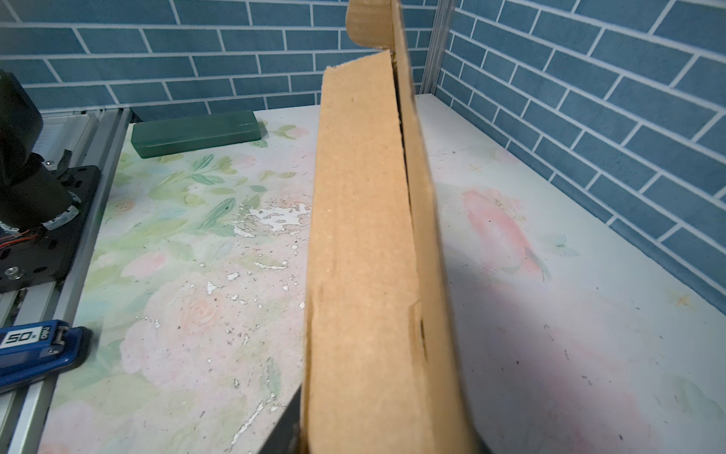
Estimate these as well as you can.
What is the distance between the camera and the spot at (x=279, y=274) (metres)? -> about 0.308 m
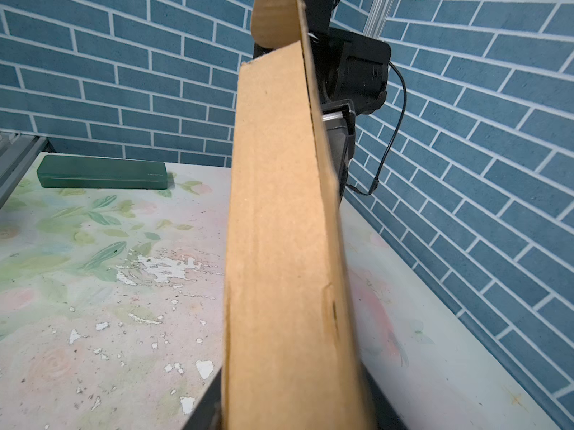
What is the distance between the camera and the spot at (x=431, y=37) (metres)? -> about 0.546 m
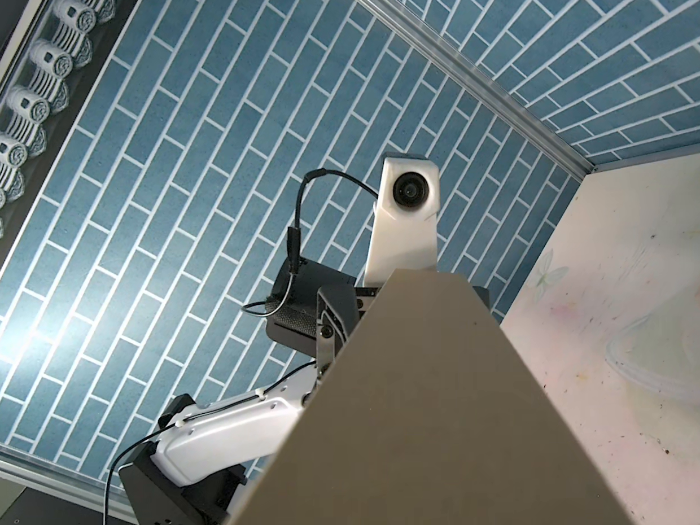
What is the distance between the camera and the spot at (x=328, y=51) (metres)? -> about 0.759 m
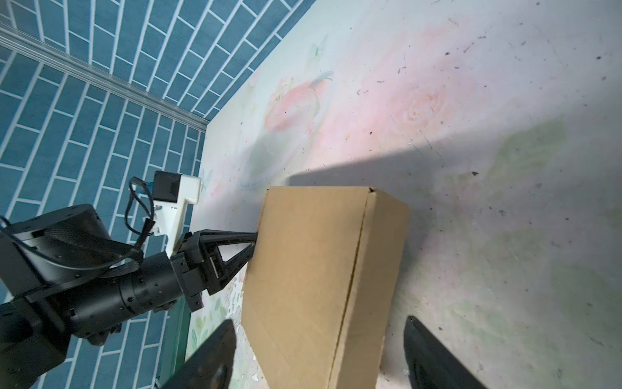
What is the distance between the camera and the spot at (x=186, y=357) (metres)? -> about 0.482 m
